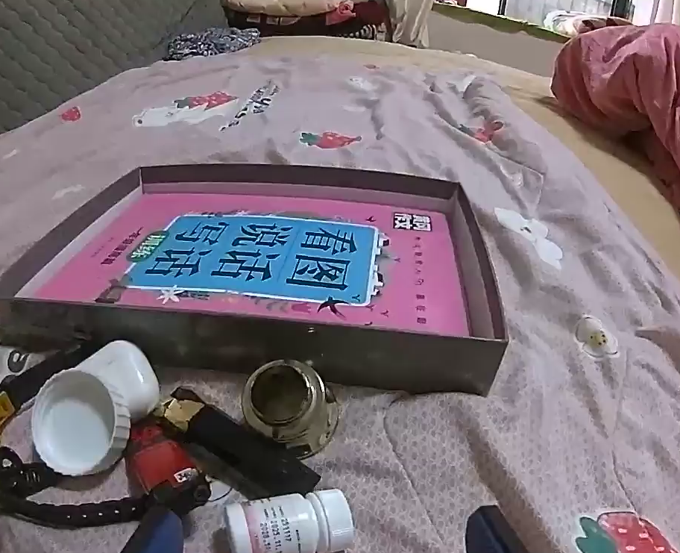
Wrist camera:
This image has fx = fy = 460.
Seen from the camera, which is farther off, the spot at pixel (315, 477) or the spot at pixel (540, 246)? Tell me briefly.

Farther: the spot at pixel (540, 246)

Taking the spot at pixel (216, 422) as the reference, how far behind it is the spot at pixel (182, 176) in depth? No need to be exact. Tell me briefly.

About 225 millimeters further away.

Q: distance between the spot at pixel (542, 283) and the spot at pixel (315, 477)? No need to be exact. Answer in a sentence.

It's about 221 millimeters.

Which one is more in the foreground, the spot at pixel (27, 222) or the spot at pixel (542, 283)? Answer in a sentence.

The spot at pixel (542, 283) is closer.

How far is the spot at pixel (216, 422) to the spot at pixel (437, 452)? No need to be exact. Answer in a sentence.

My estimate is 102 millimeters.

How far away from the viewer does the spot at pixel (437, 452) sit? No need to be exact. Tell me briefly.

Depth: 192 millimeters.

